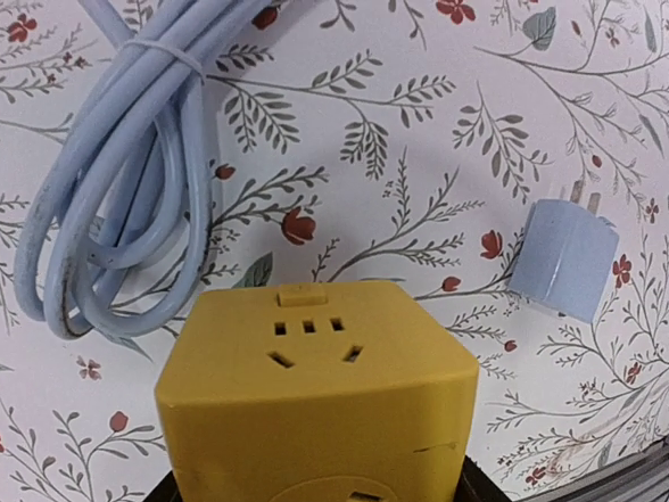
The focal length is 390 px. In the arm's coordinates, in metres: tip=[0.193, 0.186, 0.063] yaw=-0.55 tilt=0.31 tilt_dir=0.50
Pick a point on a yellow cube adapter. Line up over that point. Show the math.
Yellow cube adapter: pixel (315, 403)
Spot straight below the gripper: (323, 471)
Offset right in the picture ≈ -0.006 m
Offset up in the picture ≈ 0.036 m
Picture right, in the arm's axes = (cos(yaw), sin(yaw)) = (cos(-0.55), sin(-0.55)) = (0.853, -0.523)
Picture up, in the arm's axes = (-sin(yaw), cos(yaw)) = (0.523, 0.853)
Move = offset right × picture right + offset up × picture up = -0.006 × (0.853, -0.523) + 0.036 × (0.523, 0.853) = (0.014, 0.034) m
New position = tip + move = (0.193, 0.186) + (0.014, 0.034) = (0.207, 0.220) m
Length of the move = √(0.014² + 0.034²) = 0.037 m
Lined up before the move (within 0.02 m)? 0.037 ≥ 0.02, so no
